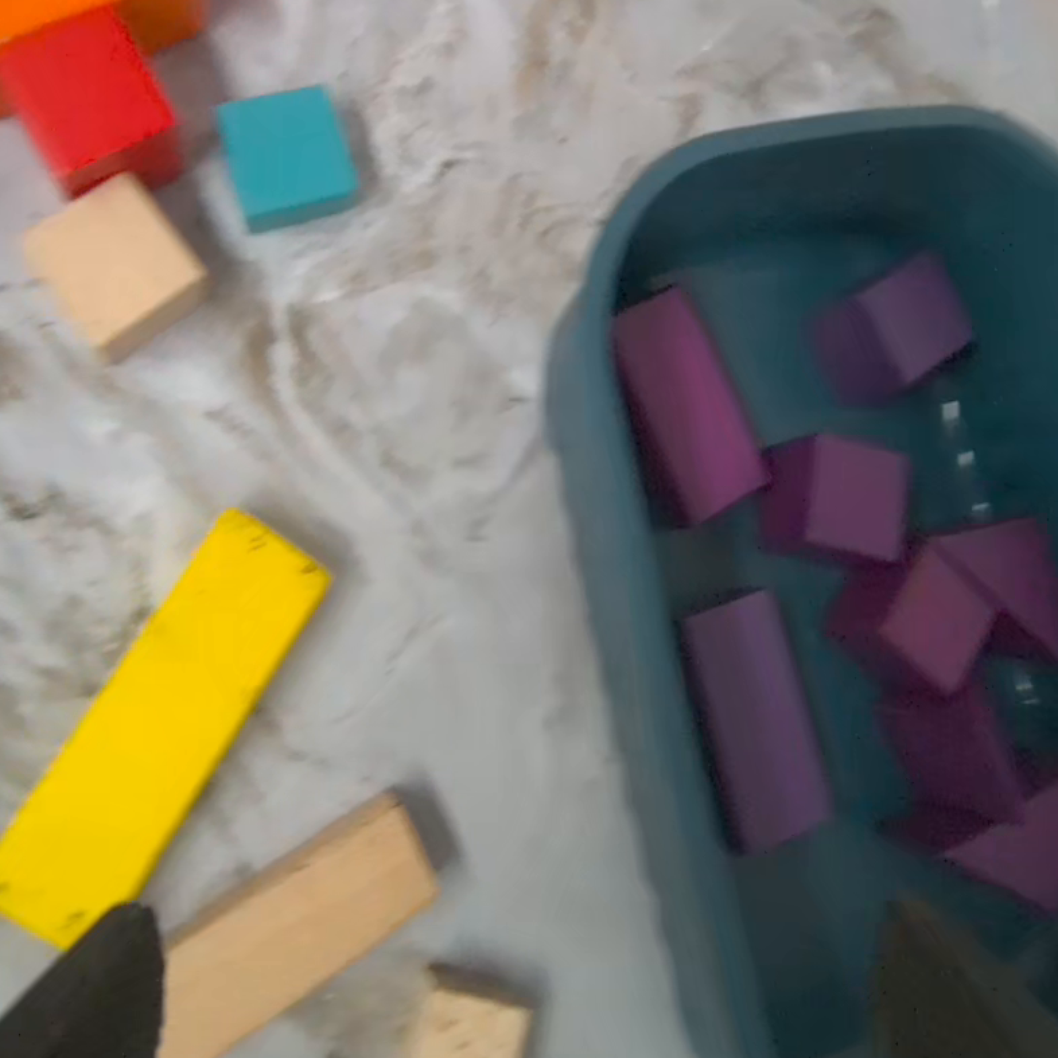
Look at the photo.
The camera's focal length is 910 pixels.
Which way the purple bar near column 761, row 736 moves to reach the plain tan wooden cube near column 115, row 260, left or right in the image: left.
Along the image's vertical axis, the plain tan wooden cube near column 115, row 260 is displaced from the purple bar near column 761, row 736 in this direction: up.
